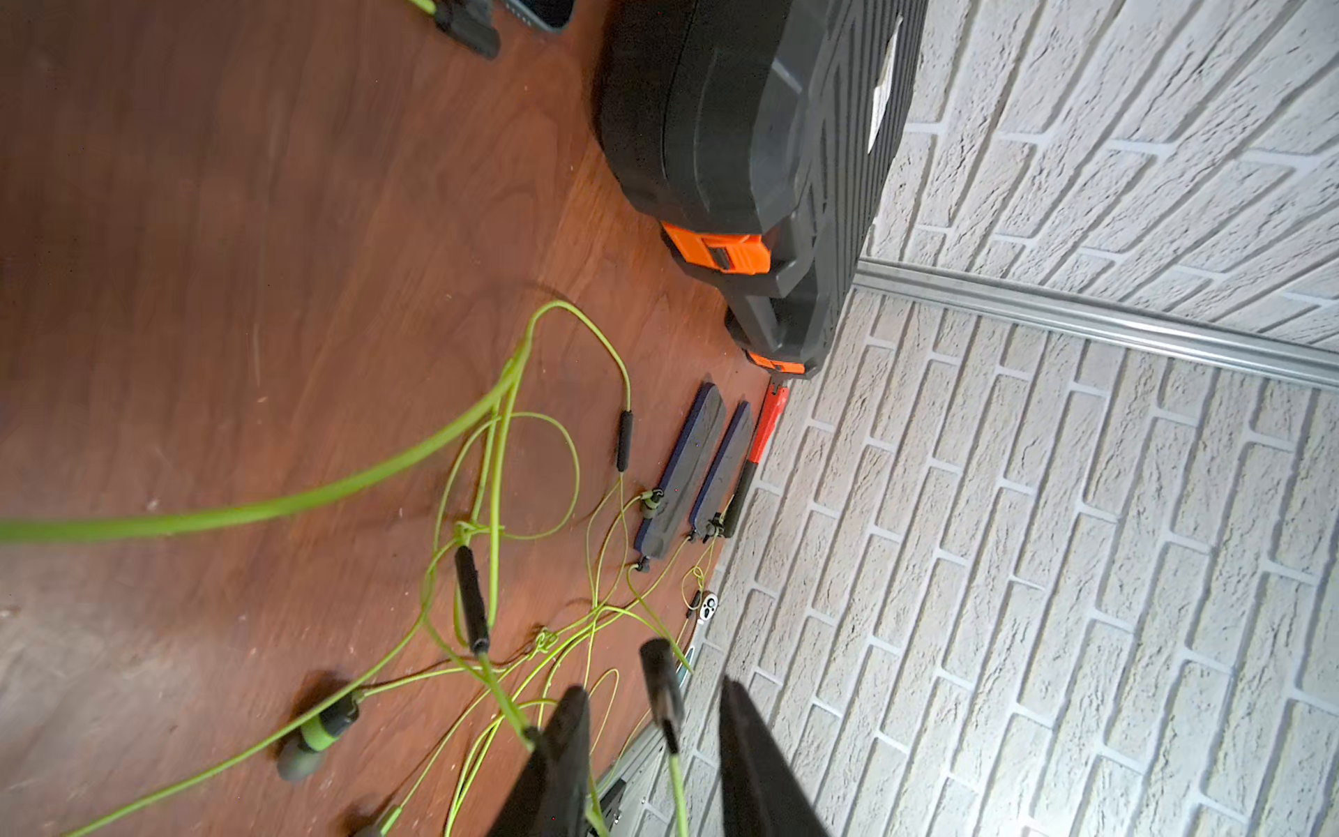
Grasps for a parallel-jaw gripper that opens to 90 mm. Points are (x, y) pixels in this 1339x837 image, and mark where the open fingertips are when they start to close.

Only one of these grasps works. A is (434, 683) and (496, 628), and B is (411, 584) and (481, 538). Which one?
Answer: A

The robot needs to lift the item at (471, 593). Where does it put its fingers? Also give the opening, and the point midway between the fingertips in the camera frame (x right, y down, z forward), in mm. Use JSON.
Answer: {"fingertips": [[428, 677], [493, 621]], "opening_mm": 32, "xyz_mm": [-77, 80, 184]}

